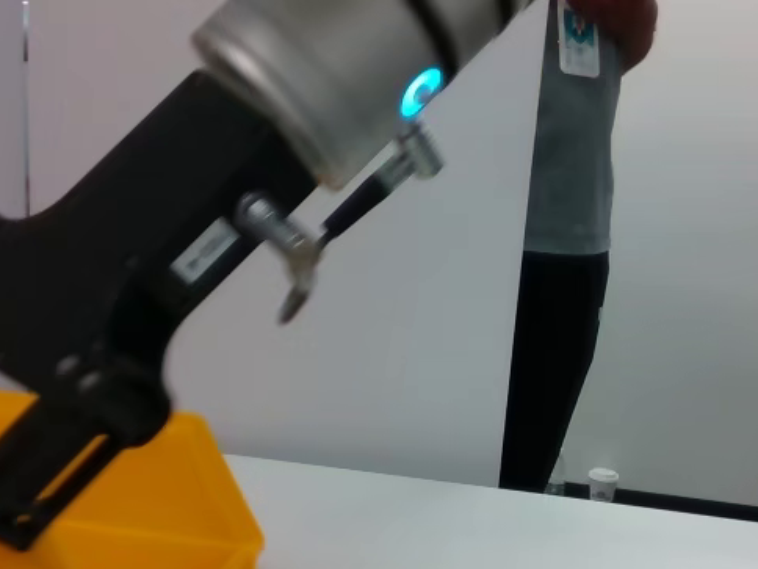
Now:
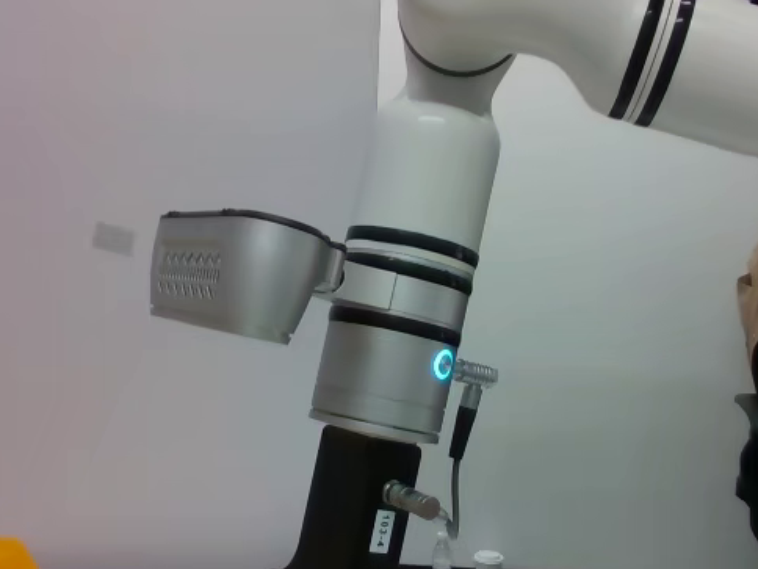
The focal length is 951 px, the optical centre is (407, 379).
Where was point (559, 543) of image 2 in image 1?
[679, 466]
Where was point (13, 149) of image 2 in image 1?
[180, 37]
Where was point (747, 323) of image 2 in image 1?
out of view
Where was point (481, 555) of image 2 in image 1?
[595, 472]
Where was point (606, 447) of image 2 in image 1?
[737, 371]
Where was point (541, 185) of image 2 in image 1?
[688, 92]
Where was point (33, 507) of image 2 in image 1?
[190, 391]
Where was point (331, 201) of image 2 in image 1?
[493, 97]
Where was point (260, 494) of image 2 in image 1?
[405, 393]
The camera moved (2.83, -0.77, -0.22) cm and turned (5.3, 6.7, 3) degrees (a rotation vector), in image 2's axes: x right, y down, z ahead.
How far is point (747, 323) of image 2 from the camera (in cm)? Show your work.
In image 1: out of view, so can't triangulate
Estimated depth ≈ 252.5 cm
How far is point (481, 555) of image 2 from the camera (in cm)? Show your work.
In image 1: (595, 472)
Lens distortion: small
Without the rotation = (595, 472) rotated by (-5.3, -6.7, -3) degrees = (490, 553)
Disparity in x = 490 - 481 = 9 px, too small to triangulate
Estimated depth ≈ 282.1 cm
